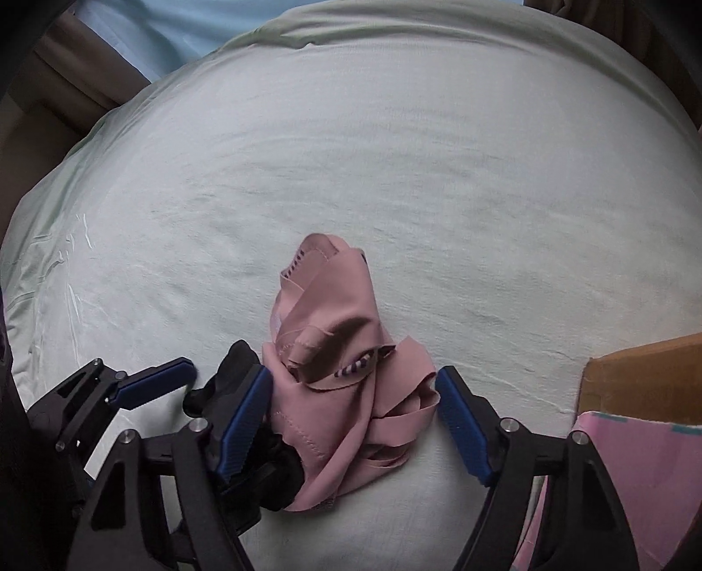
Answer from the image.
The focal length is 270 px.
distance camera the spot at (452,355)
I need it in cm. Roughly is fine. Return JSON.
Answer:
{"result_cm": 11}
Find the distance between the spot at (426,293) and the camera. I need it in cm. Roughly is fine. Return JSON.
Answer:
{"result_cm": 12}
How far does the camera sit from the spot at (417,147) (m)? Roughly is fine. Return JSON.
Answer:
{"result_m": 0.14}
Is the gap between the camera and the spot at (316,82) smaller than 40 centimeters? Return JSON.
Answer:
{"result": true}
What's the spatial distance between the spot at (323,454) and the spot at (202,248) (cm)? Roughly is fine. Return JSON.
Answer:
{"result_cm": 14}
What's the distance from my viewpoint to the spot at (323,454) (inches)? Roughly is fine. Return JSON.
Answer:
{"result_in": 3}
